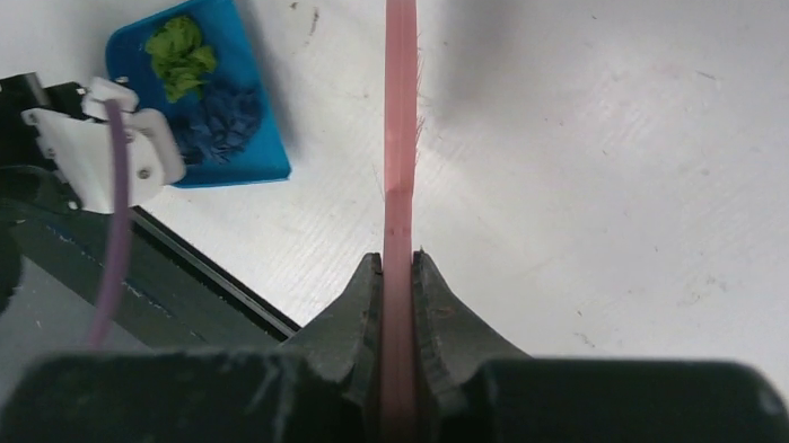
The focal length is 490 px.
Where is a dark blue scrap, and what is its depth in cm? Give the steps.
Location: (215, 131)
Edge pixels: (199, 105), (244, 148)
Size in pixels = sqrt((244 - 199)**2 + (148 - 105)**2) = 62 px
Real size ~ 4.3 cm
Distance from the camera = focal length * real size / size in pixels = 490 * 4.3 / 62 = 34.0 cm
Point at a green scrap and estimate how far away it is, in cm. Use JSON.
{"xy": [182, 58], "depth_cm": 33.0}
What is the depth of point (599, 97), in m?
0.278
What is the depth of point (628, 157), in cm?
28.8
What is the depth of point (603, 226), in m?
0.311
